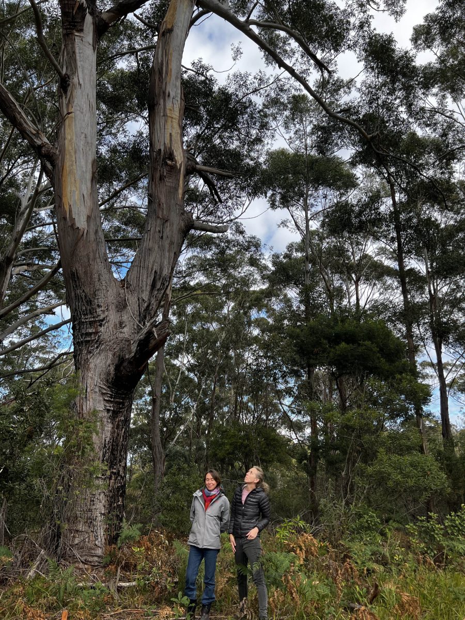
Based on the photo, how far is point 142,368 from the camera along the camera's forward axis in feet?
14.3

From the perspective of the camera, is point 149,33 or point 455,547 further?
point 149,33

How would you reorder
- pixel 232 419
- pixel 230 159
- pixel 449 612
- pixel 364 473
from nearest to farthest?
pixel 449 612, pixel 364 473, pixel 230 159, pixel 232 419

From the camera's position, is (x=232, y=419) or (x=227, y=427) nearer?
(x=227, y=427)

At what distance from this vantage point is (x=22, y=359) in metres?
20.9

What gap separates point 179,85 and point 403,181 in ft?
35.1

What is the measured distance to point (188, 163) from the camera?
18.0ft

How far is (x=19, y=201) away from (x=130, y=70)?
4.10 meters

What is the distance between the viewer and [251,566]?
3566mm

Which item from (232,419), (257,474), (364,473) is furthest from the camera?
(232,419)

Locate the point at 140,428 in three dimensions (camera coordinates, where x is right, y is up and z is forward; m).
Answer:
(-4.70, -6.05, 24.02)

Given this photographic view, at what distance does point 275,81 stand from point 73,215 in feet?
28.5

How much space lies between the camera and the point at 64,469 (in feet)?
12.5

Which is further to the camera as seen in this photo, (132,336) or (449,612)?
(132,336)

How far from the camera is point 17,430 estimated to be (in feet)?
20.5

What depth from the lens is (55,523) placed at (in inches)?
152

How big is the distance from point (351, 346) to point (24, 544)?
30.7 feet

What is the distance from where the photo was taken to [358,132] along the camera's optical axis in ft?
40.2

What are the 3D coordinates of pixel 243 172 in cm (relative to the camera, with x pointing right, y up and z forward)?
(26, 321, 1092)

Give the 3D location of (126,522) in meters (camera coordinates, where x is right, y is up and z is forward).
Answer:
(-0.94, -1.89, 4.16)

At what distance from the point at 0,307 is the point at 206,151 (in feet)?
17.9

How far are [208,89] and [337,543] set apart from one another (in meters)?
8.75

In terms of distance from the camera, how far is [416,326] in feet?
52.9
